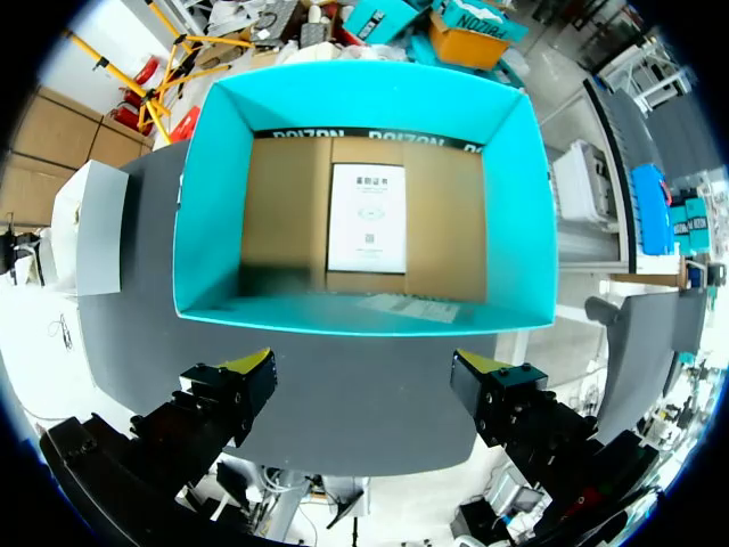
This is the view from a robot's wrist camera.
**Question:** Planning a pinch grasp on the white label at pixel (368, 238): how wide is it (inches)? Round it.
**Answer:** It measures about 4 inches.

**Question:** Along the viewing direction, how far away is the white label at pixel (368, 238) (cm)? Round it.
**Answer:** It's 35 centimetres away.

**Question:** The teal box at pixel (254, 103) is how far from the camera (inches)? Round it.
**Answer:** Roughly 10 inches.

